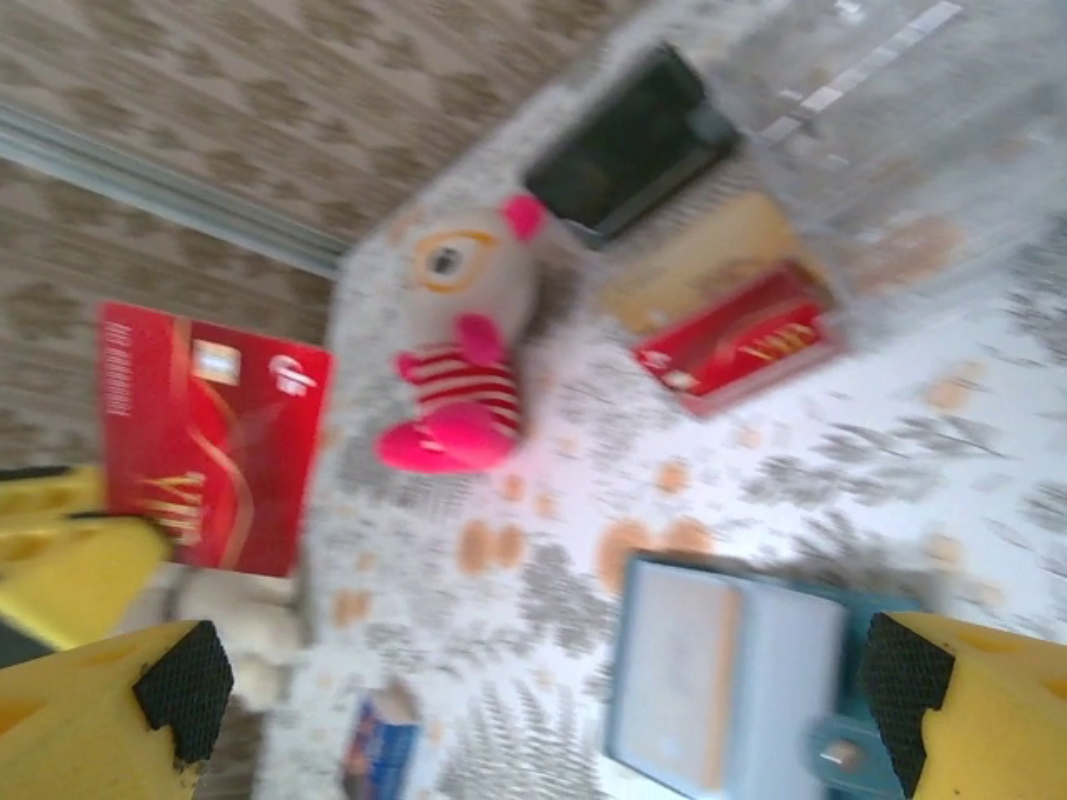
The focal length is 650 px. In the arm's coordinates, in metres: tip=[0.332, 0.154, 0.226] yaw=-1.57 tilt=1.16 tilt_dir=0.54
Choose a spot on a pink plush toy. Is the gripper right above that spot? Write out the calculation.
Pink plush toy: pixel (472, 292)
Spot straight below the gripper: (1033, 680)
Gap right in the image ≈ -0.222 m
Gap up in the image ≈ 0.249 m
Image right, in the arm's axes = (cos(yaw), sin(yaw)) = (cos(-1.57), sin(-1.57)) = (0.001, -1.000)
Image up, in the arm's axes = (-sin(yaw), cos(yaw)) = (1.000, 0.001)
Move = gap right · image right + gap up · image up = -0.222 · (0.001, -1.000) + 0.249 · (1.000, 0.001) = (0.249, 0.222) m
New position = tip + move = (0.332, 0.154) + (0.249, 0.222) = (0.581, 0.376) m
Distance to move = √(0.249² + 0.222²) = 0.334 m
Lined up (within 0.02 m)? 0.334 ≥ 0.02, so no
